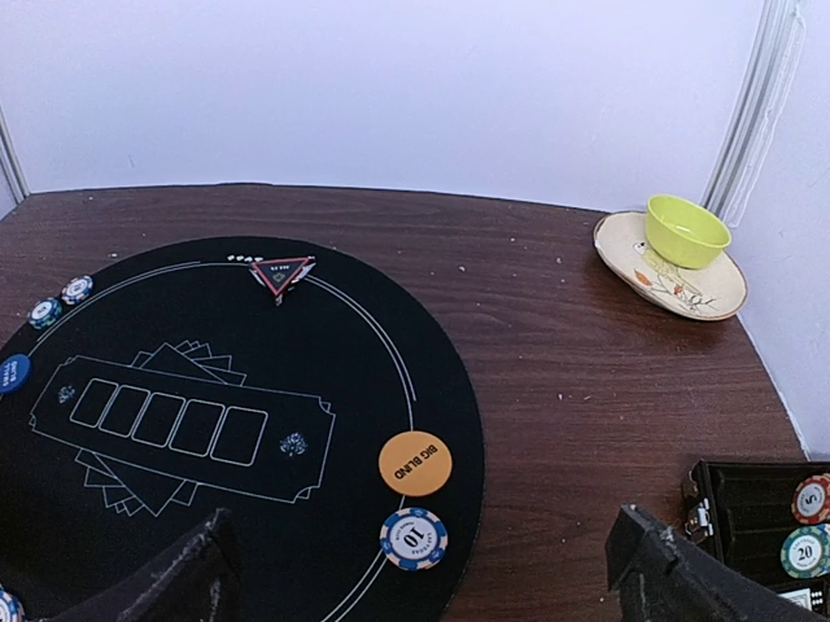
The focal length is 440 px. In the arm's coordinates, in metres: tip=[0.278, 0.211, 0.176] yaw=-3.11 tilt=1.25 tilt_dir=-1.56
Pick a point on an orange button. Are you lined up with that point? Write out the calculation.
Orange button: at (415, 461)
Where the gripper would land, going straight down: below the image
Offset right in the image ≈ -0.001 m
Offset up in the image ≈ 0.109 m
Image right, in the arm's axes = (cos(yaw), sin(yaw)) = (cos(-3.11), sin(-3.11)) = (-1.000, -0.032)
Image up, in the arm's axes = (-sin(yaw), cos(yaw)) = (0.032, -1.000)
Move = offset right × image right + offset up × image up = -0.001 × (-1.000, -0.032) + 0.109 × (0.032, -1.000) = (0.004, -0.109) m
Goal = tip + move = (0.278, 0.211) + (0.004, -0.109) = (0.282, 0.102) m
Length of the move = √(0.004² + (-0.109)²) = 0.109 m
Lined up (within 0.02 m)? 0.109 ≥ 0.02, so no
